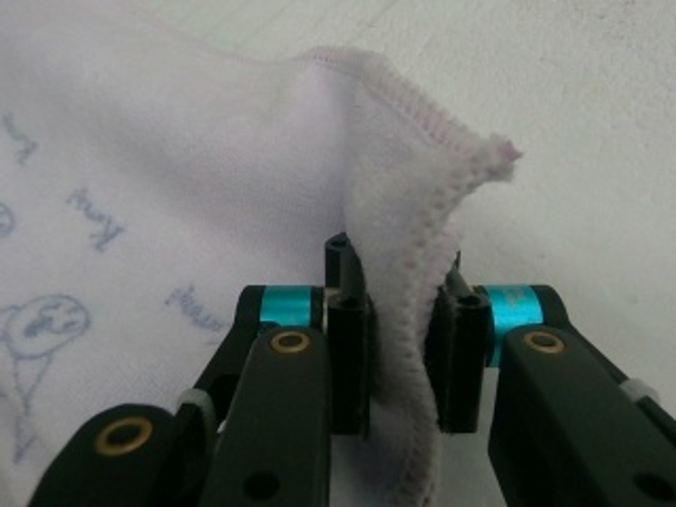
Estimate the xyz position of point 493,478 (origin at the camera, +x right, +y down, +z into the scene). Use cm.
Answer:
(2.7, 3.9, 7.8)

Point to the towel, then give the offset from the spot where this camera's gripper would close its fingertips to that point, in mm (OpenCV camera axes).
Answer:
(155, 138), offset (-66, -42, 30)

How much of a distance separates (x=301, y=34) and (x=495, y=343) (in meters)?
0.143

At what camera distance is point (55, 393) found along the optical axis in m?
0.110

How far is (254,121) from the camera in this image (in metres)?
0.130

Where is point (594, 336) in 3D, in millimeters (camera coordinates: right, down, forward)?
(55, 18, 98)

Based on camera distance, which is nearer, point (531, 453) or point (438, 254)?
point (531, 453)

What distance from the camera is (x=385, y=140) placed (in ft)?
0.329

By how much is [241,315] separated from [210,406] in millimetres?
20

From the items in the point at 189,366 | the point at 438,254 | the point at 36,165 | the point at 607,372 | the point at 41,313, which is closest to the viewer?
the point at 607,372

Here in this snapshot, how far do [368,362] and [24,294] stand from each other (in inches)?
4.30

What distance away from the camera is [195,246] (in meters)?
0.127

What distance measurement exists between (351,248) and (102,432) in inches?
2.13

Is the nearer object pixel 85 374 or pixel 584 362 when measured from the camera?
pixel 584 362

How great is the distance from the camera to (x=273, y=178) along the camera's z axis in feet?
0.392

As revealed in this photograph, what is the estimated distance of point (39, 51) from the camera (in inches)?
7.20

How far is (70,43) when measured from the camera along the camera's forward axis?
17.9 centimetres

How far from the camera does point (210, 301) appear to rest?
115 mm
